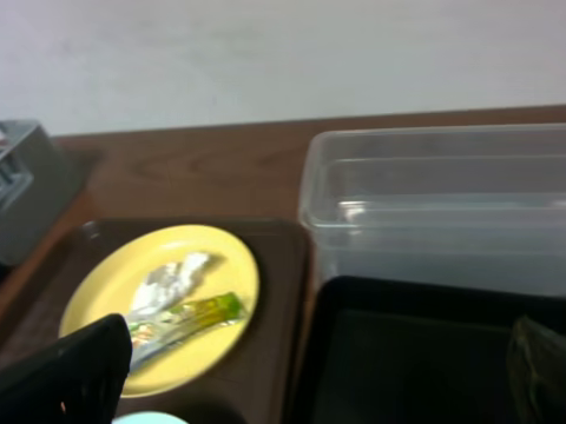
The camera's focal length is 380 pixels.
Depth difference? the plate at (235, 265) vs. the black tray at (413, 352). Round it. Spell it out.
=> nine centimetres
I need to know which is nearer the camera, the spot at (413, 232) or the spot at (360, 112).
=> the spot at (413, 232)
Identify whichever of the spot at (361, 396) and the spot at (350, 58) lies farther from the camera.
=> the spot at (350, 58)
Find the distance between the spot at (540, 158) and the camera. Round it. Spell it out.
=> thirty-five centimetres
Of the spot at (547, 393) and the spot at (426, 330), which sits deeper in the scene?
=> the spot at (426, 330)
